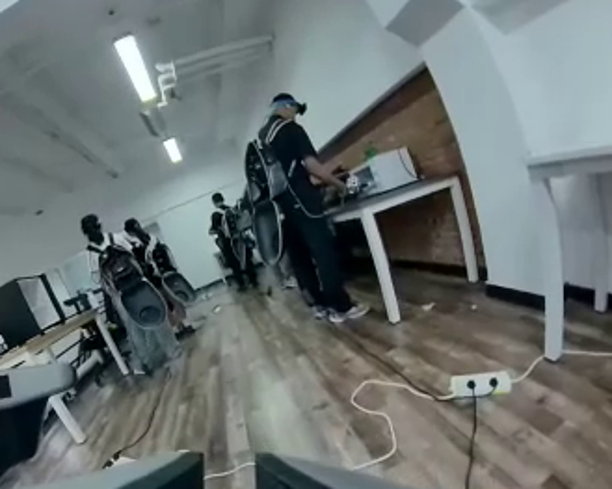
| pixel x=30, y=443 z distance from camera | 5.3 inches. |
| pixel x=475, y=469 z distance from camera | 25.3 inches. |
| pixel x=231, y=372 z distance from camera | 68.0 inches. |
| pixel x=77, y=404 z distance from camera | 69.9 inches. |
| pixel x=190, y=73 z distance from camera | 117.1 inches. |
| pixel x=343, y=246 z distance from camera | 130.4 inches. |
